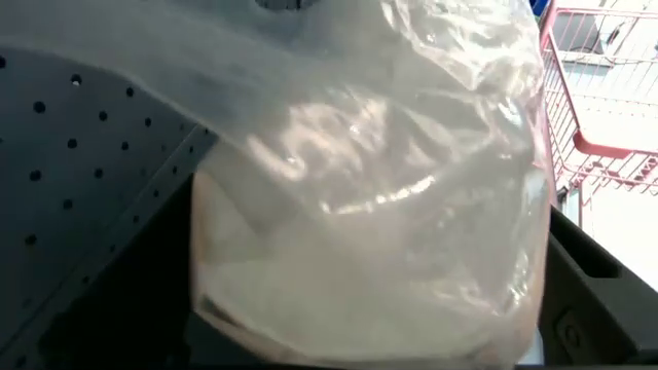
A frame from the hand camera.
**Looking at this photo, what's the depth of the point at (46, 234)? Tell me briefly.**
19.5 cm.

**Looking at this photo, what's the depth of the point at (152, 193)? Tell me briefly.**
26.8 cm.

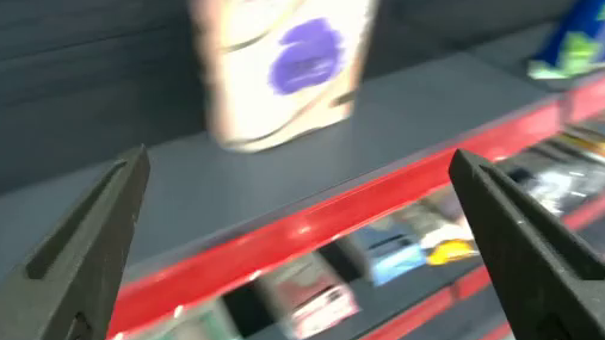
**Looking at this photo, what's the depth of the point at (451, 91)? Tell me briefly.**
46.8 cm.

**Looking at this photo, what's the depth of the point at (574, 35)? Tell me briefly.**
49.3 cm.

